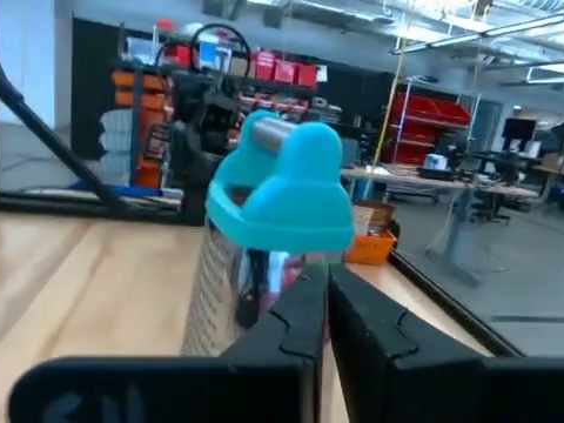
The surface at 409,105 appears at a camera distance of 466 centimetres.
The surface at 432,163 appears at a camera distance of 277 centimetres.
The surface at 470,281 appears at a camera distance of 289 centimetres.
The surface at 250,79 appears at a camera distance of 221 centimetres.
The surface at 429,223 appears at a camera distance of 437 centimetres.
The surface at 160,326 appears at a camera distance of 42 centimetres.
